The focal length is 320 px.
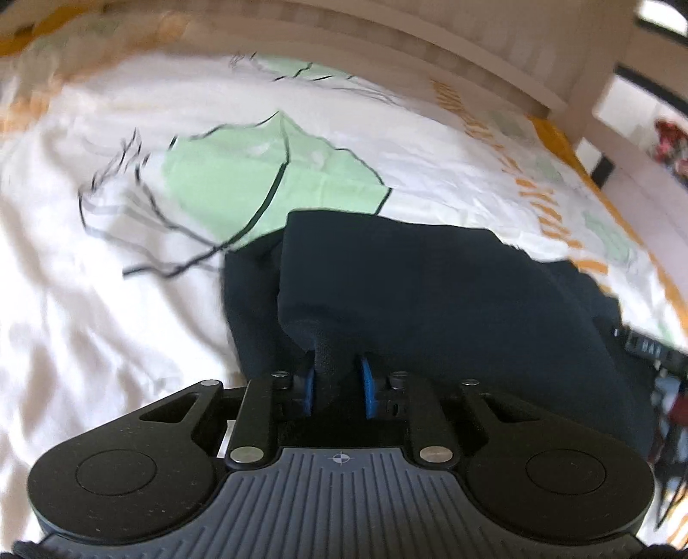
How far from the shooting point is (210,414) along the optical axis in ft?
0.250

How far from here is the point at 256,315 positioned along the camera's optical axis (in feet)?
0.508

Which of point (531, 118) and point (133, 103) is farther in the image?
point (531, 118)

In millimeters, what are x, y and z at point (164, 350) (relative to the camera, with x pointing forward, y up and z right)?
(135, -31, -85)

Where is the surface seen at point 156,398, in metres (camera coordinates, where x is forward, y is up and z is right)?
(0.121, -0.051, -0.084)

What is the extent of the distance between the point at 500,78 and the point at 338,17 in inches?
23.23

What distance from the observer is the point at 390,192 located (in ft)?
0.961

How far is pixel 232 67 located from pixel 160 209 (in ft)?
1.520

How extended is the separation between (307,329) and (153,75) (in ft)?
1.693

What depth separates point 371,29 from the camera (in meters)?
0.746

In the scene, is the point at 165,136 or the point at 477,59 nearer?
the point at 165,136

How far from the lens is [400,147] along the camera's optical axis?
406mm

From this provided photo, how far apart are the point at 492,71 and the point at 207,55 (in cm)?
88.5

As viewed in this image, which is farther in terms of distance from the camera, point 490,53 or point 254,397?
point 490,53

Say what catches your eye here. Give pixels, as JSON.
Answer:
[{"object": "dark navy garment", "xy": [430, 292]}]

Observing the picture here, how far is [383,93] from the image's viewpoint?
1.797ft

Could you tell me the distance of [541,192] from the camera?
1.508ft

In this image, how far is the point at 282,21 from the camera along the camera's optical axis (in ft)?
2.311
